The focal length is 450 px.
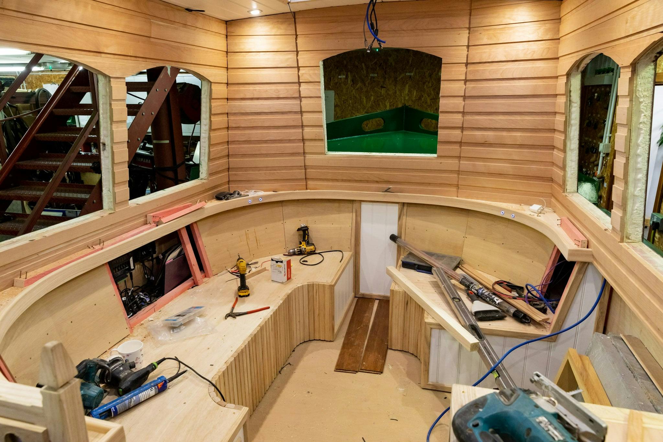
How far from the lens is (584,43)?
9.57 ft

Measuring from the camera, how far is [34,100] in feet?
18.3

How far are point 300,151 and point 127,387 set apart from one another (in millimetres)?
2765

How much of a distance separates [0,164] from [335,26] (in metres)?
3.84

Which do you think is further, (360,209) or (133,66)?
(360,209)

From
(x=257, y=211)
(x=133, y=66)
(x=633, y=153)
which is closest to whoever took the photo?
(x=633, y=153)

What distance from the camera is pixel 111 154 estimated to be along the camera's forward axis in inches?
118

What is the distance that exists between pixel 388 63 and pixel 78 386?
583 cm

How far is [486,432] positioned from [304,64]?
12.4 feet

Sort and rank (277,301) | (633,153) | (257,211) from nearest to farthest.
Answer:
1. (633,153)
2. (277,301)
3. (257,211)

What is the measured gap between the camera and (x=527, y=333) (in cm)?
318

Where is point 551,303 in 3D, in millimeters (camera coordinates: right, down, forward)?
(1637, 617, 3354)

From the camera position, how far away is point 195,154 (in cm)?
523

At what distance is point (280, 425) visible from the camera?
312 cm

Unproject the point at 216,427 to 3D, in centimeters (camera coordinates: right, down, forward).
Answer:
(-59, 106, 231)

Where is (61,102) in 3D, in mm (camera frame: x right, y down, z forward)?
(-2435, -1065, 4062)

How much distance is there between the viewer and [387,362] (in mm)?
3865

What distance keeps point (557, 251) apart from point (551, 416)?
2457mm

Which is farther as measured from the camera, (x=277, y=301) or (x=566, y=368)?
(x=277, y=301)

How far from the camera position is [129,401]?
7.72 feet

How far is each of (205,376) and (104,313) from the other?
2.78 ft

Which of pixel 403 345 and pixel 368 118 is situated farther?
pixel 368 118

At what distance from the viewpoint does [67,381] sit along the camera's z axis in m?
1.06
